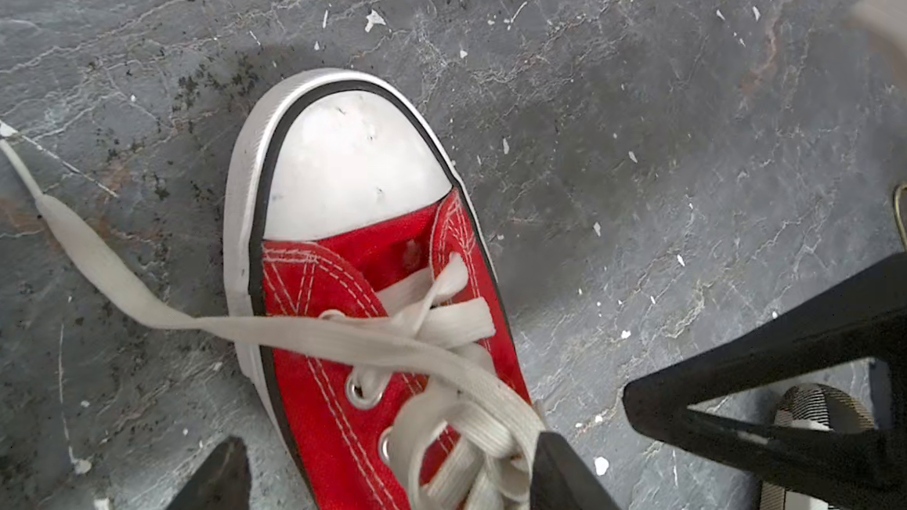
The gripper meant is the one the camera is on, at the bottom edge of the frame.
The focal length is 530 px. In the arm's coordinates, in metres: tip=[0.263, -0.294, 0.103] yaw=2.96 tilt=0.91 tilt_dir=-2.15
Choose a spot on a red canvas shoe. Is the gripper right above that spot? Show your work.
Red canvas shoe: at (368, 330)
Where the gripper would land: (308, 447)
Offset right in the picture ~ 0.008 m
Offset up in the picture ~ 0.026 m
Picture right, in the arm's axes = (cos(yaw), sin(yaw)) = (cos(2.96), sin(2.96)) = (-0.984, 0.181)
Picture up, in the arm's axes = (-sin(yaw), cos(yaw)) = (-0.181, -0.984)
Move = offset right * picture right + offset up * picture up = 0.008 * (-0.984, 0.181) + 0.026 * (-0.181, -0.984) = (-0.013, -0.024) m
New position = tip + move = (0.263, -0.294) + (-0.013, -0.024) = (0.250, -0.318) m
Length of the move = sqrt((-0.013)**2 + (-0.024)**2) = 0.027 m
Lined up (within 0.02 m)? 0.027 >= 0.02, so no
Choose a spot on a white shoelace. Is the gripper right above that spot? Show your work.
White shoelace: at (472, 503)
Where the gripper would land: (308, 447)
Offset right in the picture ~ 0.033 m
Offset up in the picture ~ -0.011 m
Picture right, in the arm's axes = (cos(yaw), sin(yaw)) = (cos(2.96), sin(2.96)) = (-0.984, 0.181)
Picture up, in the arm's axes = (-sin(yaw), cos(yaw)) = (-0.181, -0.984)
Move = offset right * picture right + offset up * picture up = 0.033 * (-0.984, 0.181) + (-0.011) * (-0.181, -0.984) = (-0.030, 0.017) m
New position = tip + move = (0.263, -0.294) + (-0.030, 0.017) = (0.233, -0.277) m
Length of the move = sqrt((-0.030)**2 + 0.017**2) = 0.034 m
Lined up (within 0.02 m)? 0.034 >= 0.02, so no
